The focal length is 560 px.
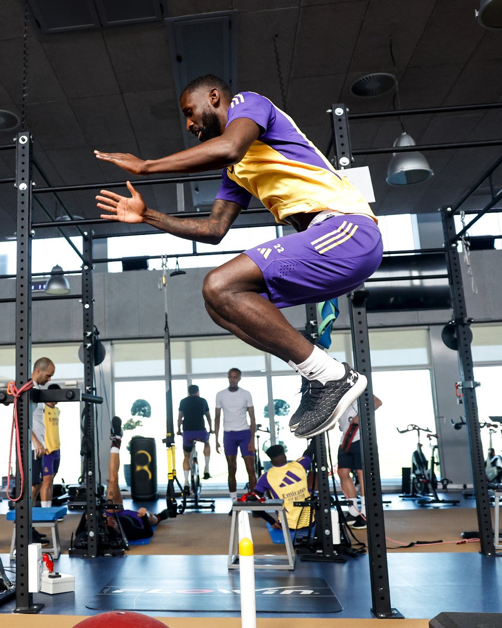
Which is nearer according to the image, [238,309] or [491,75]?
[238,309]

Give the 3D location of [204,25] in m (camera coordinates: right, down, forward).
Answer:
(-0.38, -2.37, 4.57)

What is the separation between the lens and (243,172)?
1759mm

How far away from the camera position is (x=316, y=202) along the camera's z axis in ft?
5.49

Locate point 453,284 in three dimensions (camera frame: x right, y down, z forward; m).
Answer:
(1.54, -0.22, 4.22)

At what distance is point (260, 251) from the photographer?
5.09 feet

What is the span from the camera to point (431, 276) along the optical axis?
4.17 meters

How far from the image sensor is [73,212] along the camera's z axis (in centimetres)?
845

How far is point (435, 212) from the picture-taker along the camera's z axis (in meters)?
9.44

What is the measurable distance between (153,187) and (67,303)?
2911 mm

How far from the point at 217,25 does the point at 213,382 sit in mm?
5726

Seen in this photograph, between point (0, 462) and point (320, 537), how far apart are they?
22.1 ft

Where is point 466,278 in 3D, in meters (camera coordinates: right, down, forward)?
(3.49, -0.58, 8.99)

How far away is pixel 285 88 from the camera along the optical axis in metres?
5.51

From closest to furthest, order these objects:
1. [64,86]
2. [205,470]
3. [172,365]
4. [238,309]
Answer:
1. [238,309]
2. [64,86]
3. [205,470]
4. [172,365]

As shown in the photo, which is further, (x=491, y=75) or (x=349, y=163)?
(x=491, y=75)

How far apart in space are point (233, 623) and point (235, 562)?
1650 millimetres

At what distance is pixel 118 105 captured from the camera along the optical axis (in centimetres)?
565

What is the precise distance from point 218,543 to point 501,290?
6.59 metres

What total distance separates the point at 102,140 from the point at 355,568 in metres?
5.08

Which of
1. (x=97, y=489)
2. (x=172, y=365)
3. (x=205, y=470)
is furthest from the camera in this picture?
(x=172, y=365)

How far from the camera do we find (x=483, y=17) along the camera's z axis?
3.55 meters

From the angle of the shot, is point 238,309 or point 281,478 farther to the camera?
point 281,478
